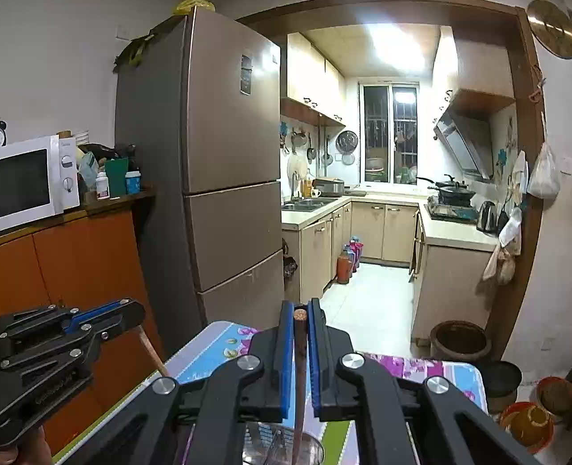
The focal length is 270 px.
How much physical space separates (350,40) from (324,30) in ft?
1.06

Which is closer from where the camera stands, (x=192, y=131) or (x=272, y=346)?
(x=272, y=346)

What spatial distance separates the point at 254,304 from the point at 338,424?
0.84 m

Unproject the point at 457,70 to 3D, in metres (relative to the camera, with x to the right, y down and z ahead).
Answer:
(0.950, -0.934, 1.114)

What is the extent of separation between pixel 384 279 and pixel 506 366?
1776 mm

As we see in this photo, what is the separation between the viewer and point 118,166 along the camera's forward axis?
819 mm

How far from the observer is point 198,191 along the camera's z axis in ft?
2.88

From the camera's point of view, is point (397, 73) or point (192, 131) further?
point (397, 73)

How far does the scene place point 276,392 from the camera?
0.07 meters

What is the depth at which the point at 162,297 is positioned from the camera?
1.08 meters

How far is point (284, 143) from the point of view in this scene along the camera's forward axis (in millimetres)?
2597

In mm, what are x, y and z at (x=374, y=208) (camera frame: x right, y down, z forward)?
(992, -273, 2948)

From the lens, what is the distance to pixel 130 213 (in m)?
0.90

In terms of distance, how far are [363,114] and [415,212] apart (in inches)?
57.93

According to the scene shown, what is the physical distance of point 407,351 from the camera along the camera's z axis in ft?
5.22

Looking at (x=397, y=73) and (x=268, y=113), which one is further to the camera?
(x=397, y=73)

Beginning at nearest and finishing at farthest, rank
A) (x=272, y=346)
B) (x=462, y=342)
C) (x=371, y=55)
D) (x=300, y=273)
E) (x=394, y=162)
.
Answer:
(x=272, y=346) < (x=462, y=342) < (x=300, y=273) < (x=371, y=55) < (x=394, y=162)

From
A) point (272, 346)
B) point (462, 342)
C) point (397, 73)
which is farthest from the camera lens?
point (397, 73)

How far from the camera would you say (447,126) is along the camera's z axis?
196.2 centimetres

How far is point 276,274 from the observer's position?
4.547 ft

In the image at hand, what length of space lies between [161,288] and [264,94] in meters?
0.95

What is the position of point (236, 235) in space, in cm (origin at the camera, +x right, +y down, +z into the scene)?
(-19.8, 1.2, 107.1)

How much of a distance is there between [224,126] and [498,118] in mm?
1826
